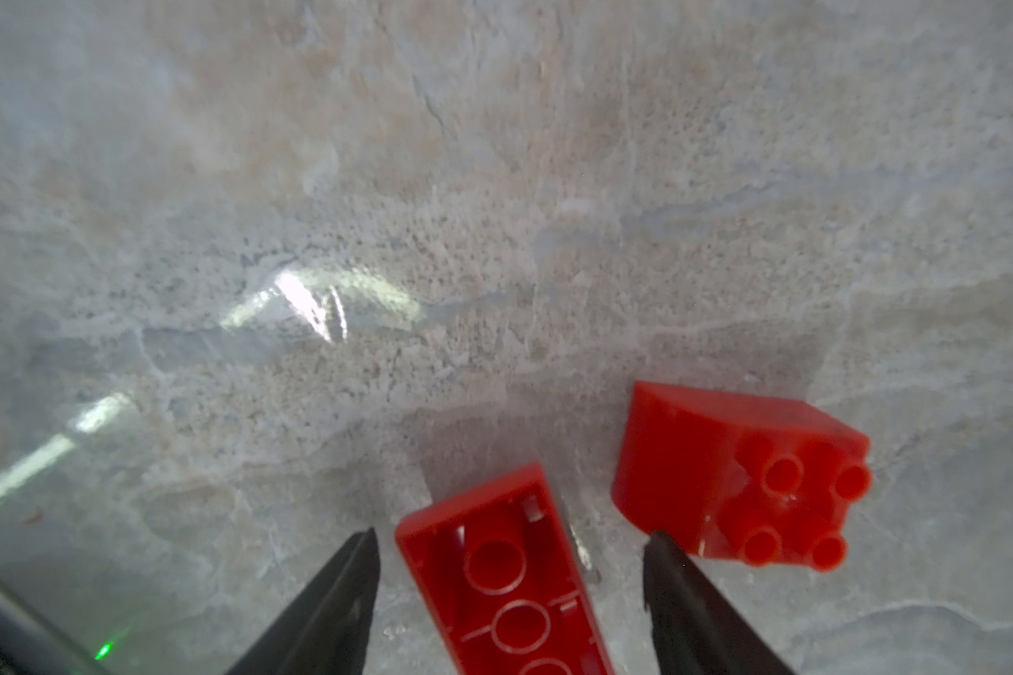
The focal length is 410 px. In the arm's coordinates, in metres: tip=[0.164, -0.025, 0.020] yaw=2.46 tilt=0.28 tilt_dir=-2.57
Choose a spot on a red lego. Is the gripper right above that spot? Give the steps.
Red lego: at (744, 473)
Spot straight below the gripper: (507, 556)
Offset right in the picture ≈ 0.050 m
Offset up in the picture ≈ 0.020 m
Picture right, in the arm's axes = (cos(yaw), sin(yaw)) = (cos(2.46), sin(2.46)) = (-0.777, 0.630)
Picture up, in the arm's axes = (-sin(yaw), cos(yaw)) = (-0.630, -0.777)
Move = offset right * picture right + offset up * picture up = 0.050 * (-0.777, 0.630) + 0.020 * (-0.630, -0.777) = (-0.051, 0.016) m
Target = tip + move = (0.164, -0.025) + (-0.051, 0.016) = (0.113, -0.009) m
Length of the move = sqrt((-0.051)^2 + 0.016^2) = 0.053 m
Lined up (within 0.02 m)? 0.053 >= 0.02, so no
